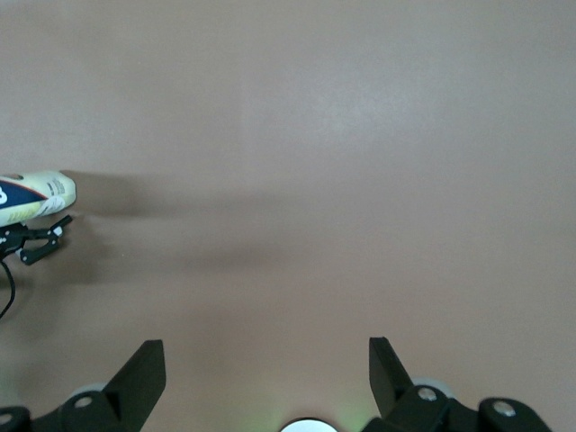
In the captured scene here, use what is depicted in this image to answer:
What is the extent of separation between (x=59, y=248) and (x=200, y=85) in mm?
412

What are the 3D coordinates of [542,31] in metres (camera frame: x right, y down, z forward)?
(0.407, -0.301, 0.558)

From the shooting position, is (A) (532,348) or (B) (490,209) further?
(A) (532,348)

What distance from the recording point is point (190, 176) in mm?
627

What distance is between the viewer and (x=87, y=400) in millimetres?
103

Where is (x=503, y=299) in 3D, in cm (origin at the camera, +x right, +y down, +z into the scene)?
(40.7, 15.6, 65.9)

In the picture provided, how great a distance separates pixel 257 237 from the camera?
0.647m

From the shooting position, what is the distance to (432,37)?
0.565 meters

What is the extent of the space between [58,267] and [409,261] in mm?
674

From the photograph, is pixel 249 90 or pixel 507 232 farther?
pixel 507 232

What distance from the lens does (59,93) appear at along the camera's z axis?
0.601m

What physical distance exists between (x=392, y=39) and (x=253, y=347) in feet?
2.032

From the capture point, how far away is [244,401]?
2.383ft

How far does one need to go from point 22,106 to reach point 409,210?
0.708m

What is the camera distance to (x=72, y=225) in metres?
0.652

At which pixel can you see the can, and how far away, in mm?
(36, 197), 534 mm

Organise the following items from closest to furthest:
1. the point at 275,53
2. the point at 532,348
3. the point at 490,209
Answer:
the point at 275,53 < the point at 490,209 < the point at 532,348

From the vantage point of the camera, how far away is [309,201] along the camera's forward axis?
0.630 meters
